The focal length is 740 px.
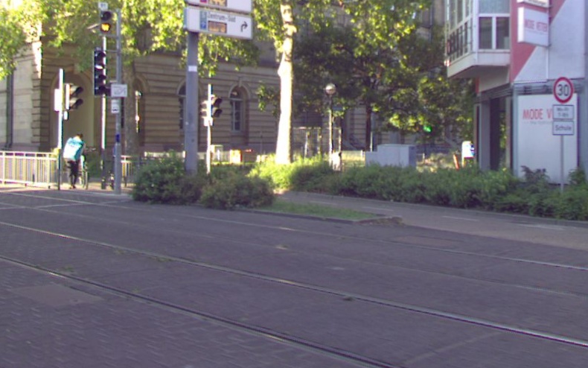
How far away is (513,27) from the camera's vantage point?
18697 mm

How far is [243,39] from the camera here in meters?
16.5

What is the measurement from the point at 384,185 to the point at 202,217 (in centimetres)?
684

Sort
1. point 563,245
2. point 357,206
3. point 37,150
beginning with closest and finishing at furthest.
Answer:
point 563,245 < point 357,206 < point 37,150

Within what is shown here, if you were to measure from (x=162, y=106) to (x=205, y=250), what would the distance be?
32.8 m

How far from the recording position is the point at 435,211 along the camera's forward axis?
18.8m

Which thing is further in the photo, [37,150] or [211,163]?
[211,163]

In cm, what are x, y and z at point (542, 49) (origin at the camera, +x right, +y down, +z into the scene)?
(599, -317, 1792)

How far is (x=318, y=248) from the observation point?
1076 centimetres

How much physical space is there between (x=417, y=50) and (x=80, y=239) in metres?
28.2

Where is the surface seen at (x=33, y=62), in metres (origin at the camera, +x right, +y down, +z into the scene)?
(-13.32, -5.97, 37.13)

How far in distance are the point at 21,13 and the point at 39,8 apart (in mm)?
2594

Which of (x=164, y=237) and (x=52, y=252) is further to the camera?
(x=164, y=237)

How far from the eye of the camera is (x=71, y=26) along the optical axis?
31.9 metres

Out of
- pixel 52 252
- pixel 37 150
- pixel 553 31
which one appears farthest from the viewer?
pixel 37 150

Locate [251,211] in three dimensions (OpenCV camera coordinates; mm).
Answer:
(-840, 511, 14425)

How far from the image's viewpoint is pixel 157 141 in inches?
1660

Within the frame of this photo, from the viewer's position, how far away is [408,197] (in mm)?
19384

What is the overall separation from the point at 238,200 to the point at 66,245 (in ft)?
14.2

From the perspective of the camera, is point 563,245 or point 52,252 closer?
point 52,252

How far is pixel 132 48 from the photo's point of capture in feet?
102

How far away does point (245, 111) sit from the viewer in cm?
4774

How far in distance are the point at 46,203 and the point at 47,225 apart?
229 inches
